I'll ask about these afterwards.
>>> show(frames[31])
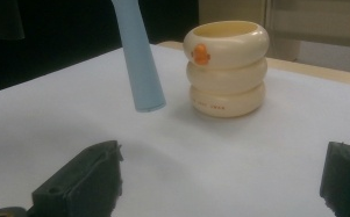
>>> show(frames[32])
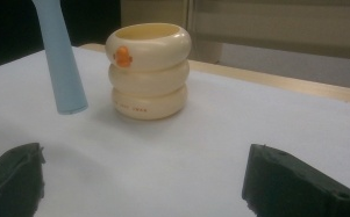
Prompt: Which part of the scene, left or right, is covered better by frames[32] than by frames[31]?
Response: right

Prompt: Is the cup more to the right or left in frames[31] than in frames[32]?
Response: right

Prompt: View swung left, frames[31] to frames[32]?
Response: no

